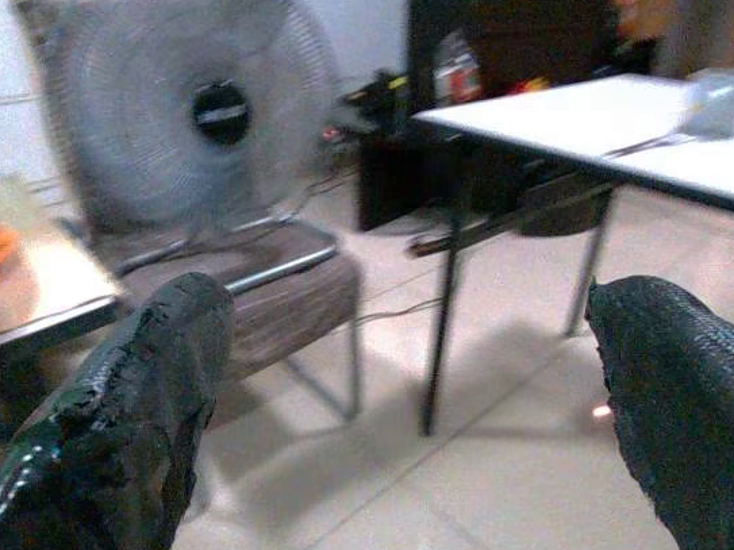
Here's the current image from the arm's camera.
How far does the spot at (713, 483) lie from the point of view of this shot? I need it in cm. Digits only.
6.7
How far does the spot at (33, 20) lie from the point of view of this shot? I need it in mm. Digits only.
854
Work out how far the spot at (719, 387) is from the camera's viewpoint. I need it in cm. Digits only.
6.7
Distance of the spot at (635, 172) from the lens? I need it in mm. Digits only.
647
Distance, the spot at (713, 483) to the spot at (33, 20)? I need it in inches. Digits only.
41.8
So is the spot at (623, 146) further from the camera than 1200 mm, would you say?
No
